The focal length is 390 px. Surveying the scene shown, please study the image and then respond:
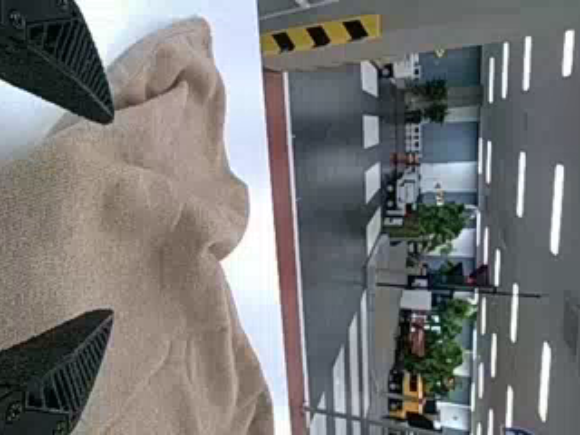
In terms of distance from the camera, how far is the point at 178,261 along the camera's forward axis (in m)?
0.36

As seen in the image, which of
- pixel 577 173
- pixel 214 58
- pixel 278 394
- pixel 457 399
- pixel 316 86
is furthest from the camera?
pixel 457 399

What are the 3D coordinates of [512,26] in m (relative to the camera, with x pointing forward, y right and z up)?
(2.044, 1.126, 0.974)

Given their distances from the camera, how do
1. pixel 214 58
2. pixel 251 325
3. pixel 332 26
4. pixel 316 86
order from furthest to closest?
pixel 316 86 → pixel 332 26 → pixel 251 325 → pixel 214 58

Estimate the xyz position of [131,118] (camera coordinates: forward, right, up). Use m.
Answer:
(0.304, -0.126, 0.079)

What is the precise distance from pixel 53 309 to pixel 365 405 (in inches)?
277.51

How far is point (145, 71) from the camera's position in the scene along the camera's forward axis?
330 millimetres

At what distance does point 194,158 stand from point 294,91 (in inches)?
120.28

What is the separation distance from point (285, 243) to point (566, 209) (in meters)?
4.47

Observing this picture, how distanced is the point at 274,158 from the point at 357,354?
13.517ft

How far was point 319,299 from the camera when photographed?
4027 millimetres

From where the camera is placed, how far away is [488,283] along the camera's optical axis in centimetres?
644.4

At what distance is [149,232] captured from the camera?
0.32m

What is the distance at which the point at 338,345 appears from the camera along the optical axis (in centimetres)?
477.0

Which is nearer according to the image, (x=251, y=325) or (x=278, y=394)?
(x=251, y=325)

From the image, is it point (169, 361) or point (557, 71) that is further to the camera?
point (557, 71)

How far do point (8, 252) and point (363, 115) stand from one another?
6.75 m

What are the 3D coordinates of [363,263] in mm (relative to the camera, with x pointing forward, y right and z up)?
(6453, 1178, -749)

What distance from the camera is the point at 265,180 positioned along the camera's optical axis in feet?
1.93

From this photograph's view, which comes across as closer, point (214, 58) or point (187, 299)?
point (187, 299)

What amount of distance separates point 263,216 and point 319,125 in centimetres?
359.0

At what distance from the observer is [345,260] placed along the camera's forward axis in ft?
17.02

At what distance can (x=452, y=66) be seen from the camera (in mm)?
11528
